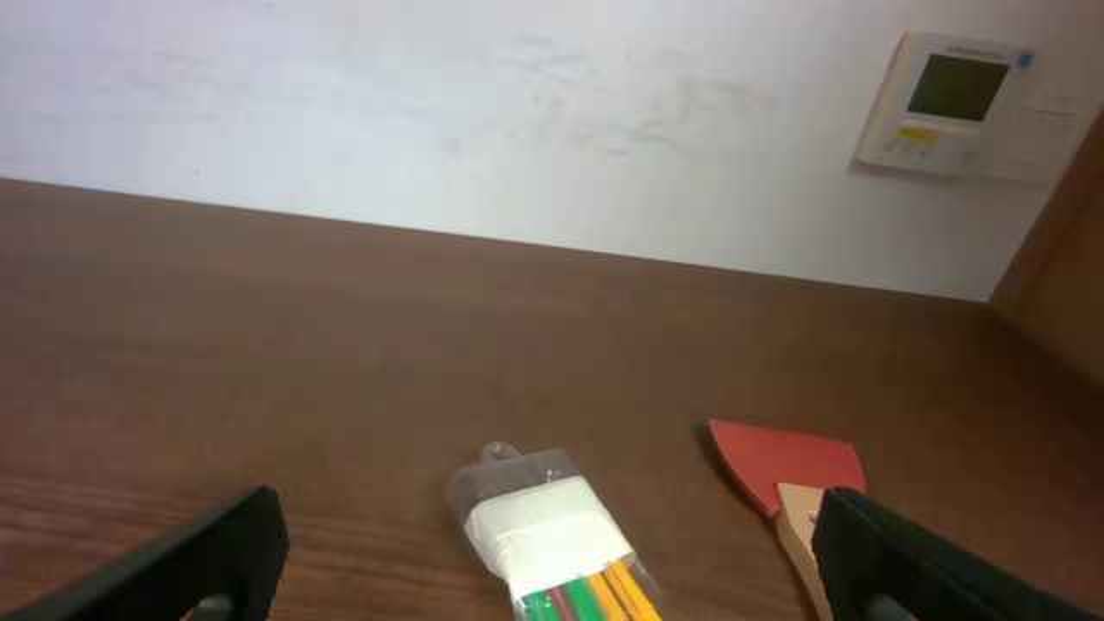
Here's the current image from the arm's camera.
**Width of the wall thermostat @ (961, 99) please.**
14.4 cm

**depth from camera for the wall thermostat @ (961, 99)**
54.8 cm

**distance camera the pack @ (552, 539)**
25.6 cm

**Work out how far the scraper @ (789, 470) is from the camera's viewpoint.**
34.6 cm

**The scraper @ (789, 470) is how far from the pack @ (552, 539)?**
17.3 cm

